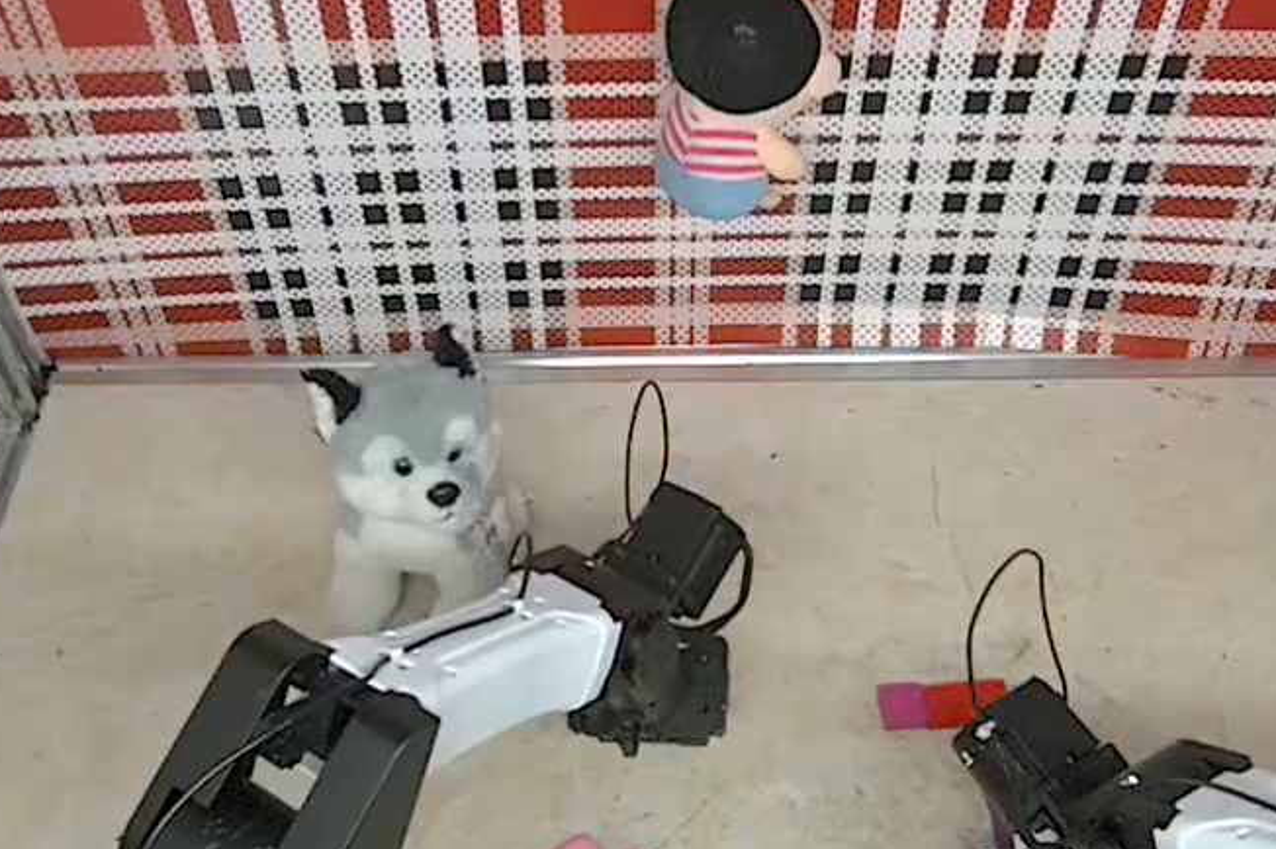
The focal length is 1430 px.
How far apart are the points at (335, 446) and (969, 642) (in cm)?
43.0
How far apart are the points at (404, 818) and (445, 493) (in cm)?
40.1
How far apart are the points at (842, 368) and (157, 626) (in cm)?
63.1
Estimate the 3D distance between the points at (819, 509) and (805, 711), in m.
0.185
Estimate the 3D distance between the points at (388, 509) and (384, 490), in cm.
1.7
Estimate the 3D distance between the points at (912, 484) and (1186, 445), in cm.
24.0
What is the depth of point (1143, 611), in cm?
108.7
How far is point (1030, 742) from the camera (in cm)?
74.0
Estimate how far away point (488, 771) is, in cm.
99.4
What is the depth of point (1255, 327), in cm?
125.7
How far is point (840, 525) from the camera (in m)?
1.134
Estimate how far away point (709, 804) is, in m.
0.977
